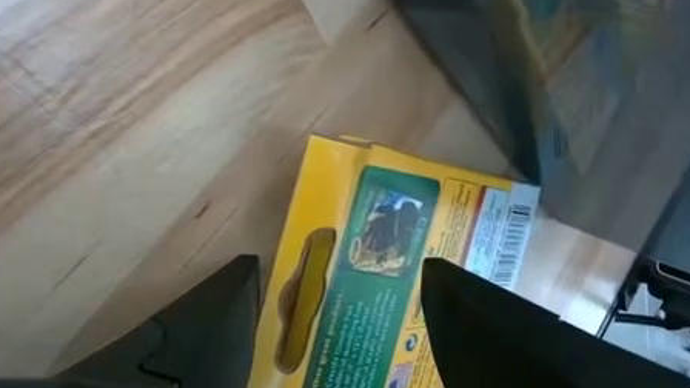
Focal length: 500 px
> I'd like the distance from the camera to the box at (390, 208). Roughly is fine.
12 cm
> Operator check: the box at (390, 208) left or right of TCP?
Right
